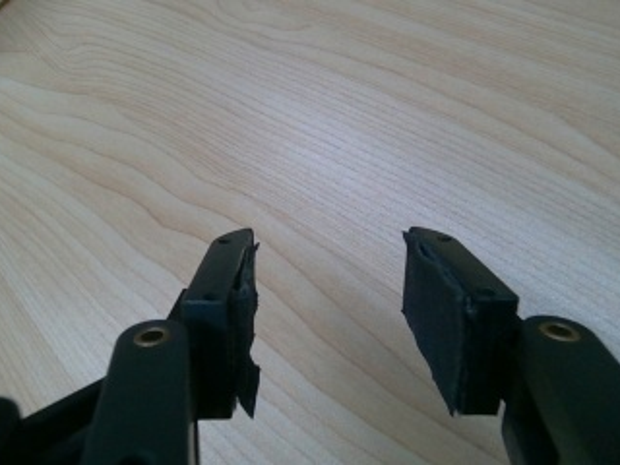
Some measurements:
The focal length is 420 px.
Give the depth of the spot at pixel [475, 219] relative to the camera. Tell me briefly. -> Estimated at 158 millimetres.
Could you tell me how far apart the spot at pixel [475, 219] and the spot at pixel [458, 51] really are? Tell me briefly. -> About 85 millimetres, straight-line.
From where this photo was taken, how far away is the spot at pixel [458, 51]? Tell me briefly. -> Estimated at 193 millimetres.
Estimate the camera's range to the spot at pixel [165, 250]. Tell me briefly. -> The spot at pixel [165, 250] sits about 182 millimetres away.
Estimate the distance from the camera to the spot at pixel [169, 444]. Tell me briefly. -> 47 millimetres from the camera.
